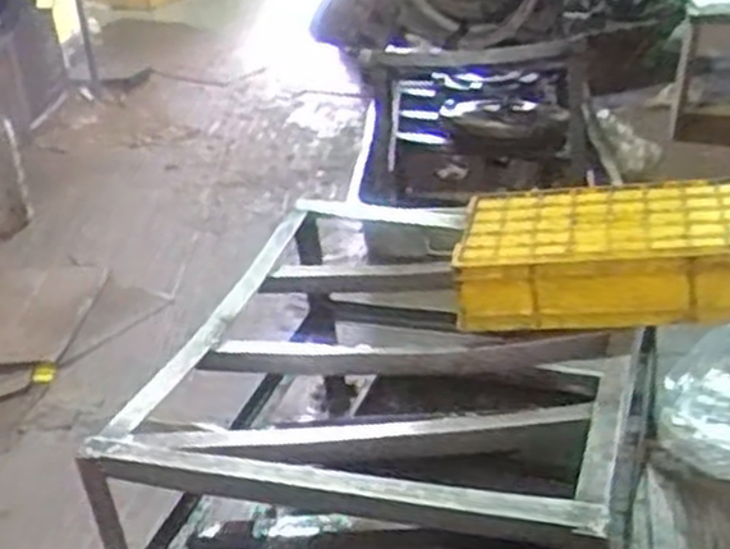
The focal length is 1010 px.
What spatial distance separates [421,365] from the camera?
1203 millimetres

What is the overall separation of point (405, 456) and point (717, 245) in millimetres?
448

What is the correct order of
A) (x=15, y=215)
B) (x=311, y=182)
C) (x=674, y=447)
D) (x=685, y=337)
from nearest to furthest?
(x=674, y=447) → (x=685, y=337) → (x=15, y=215) → (x=311, y=182)

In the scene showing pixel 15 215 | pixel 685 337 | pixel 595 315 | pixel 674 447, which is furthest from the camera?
pixel 15 215

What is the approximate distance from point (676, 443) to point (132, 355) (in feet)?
2.976

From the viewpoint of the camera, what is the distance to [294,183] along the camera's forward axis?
105.95 inches

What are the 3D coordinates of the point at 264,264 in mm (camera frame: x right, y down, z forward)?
(-137, -14, 1364)

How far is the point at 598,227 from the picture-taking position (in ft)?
4.048

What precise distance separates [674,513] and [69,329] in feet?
3.671

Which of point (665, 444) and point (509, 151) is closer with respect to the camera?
point (665, 444)

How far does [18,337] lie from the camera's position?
74.86 inches

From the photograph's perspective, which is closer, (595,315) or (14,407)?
(595,315)

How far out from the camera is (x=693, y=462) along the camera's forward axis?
1482mm

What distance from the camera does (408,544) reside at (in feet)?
5.055

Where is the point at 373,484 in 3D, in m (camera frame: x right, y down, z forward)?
(0.008, 0.190, 0.915)

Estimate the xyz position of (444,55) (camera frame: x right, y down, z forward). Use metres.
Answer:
(0.172, -0.475, 2.192)

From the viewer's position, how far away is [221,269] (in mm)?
2103

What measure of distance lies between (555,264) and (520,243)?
6.5 centimetres

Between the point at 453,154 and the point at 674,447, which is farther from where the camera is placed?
the point at 453,154

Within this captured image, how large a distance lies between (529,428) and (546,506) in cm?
15.4

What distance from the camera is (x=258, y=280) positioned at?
1.331 m

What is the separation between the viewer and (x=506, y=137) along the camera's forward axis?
7.517ft
